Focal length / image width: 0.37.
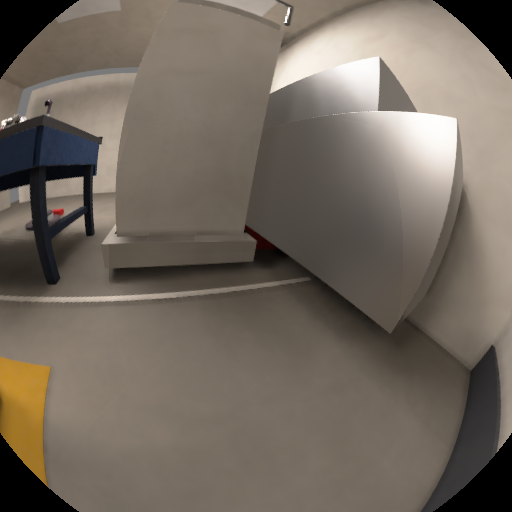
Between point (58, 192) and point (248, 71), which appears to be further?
point (58, 192)

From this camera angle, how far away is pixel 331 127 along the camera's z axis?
2.090 feet

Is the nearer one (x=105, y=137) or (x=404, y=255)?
(x=404, y=255)

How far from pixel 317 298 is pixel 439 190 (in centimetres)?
84.9

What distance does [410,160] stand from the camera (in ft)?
1.27

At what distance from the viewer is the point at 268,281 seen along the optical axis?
112.6 cm

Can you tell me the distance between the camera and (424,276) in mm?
405

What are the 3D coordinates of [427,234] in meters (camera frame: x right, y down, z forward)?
(0.493, -0.062, 0.377)

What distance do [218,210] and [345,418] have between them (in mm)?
1144

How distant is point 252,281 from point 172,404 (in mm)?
797

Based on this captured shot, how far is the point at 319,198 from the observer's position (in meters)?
0.76

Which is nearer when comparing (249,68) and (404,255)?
(404,255)

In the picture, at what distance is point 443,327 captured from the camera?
0.67m

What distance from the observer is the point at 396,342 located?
28.47 inches

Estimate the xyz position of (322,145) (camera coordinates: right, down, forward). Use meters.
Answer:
(0.297, -0.493, 0.700)

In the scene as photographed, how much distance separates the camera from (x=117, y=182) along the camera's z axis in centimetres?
72.0

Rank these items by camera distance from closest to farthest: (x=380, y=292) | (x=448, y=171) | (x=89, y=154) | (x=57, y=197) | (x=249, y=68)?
(x=448, y=171) → (x=380, y=292) → (x=249, y=68) → (x=89, y=154) → (x=57, y=197)

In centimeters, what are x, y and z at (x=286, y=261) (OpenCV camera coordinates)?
(23.9, 4.3, 145.9)

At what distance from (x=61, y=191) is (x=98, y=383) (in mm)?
5406

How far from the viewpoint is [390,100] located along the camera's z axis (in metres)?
0.49

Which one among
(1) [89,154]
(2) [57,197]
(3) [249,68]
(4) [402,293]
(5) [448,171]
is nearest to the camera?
(5) [448,171]

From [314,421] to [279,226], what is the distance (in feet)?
3.01

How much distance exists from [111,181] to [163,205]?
4.21 metres
